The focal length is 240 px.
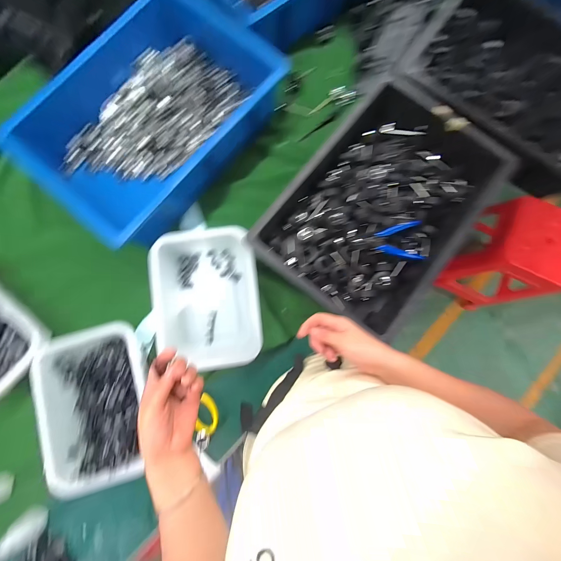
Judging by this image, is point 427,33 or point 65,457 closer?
point 65,457

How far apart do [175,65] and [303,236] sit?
0.45 metres

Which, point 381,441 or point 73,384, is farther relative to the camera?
point 73,384

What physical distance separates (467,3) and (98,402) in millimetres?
1194

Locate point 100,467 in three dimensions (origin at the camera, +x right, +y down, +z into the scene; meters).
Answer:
(-0.310, 0.322, 0.416)

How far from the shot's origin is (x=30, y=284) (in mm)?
478

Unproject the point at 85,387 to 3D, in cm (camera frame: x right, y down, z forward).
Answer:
(-36.5, 20.0, 45.1)

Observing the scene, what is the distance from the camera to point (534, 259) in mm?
847

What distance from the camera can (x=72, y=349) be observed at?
46.8 cm

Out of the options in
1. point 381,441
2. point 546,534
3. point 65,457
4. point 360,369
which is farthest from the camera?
point 65,457

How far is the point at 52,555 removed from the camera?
0.44 meters

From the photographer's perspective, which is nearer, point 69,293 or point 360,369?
point 360,369

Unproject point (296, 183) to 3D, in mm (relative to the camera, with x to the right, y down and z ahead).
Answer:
(29, -176, 435)

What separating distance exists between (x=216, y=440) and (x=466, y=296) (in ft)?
4.24

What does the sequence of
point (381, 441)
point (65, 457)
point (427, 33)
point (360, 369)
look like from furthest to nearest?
1. point (427, 33)
2. point (65, 457)
3. point (360, 369)
4. point (381, 441)

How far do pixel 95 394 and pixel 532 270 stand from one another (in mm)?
1330

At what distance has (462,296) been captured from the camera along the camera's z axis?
3.974 feet

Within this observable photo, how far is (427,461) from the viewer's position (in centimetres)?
20.8

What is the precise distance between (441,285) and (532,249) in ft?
1.52

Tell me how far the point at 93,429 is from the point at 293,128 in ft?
2.40

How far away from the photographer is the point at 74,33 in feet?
1.72

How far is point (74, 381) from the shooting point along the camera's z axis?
0.47m

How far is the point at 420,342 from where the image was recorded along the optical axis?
134.8 cm
